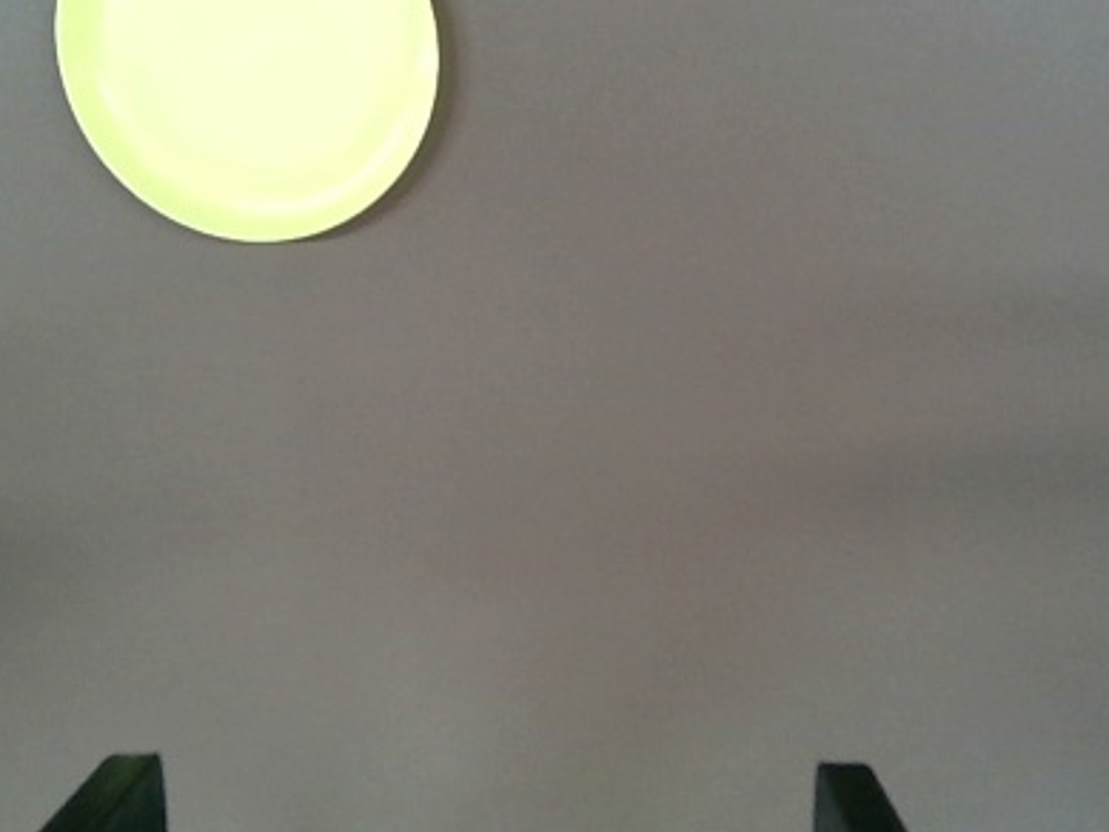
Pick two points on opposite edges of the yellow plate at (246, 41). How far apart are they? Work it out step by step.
Physical span: about 18.5 cm
Edges: (58, 44), (437, 44)
Span in pixels = 437 - 58 = 379 px
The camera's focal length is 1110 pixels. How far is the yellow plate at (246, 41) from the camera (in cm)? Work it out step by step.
Distance from the camera = focal length * physical span / span in pixels = 1110 * 18.5 / 379 = 54.2 cm
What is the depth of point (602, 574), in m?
0.64
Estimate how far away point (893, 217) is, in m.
0.58
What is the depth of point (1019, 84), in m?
0.56
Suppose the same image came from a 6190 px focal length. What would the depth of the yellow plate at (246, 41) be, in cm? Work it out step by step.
Distance from the camera = focal length * physical span / span in pixels = 6190 * 18.5 / 379 = 302.2 cm
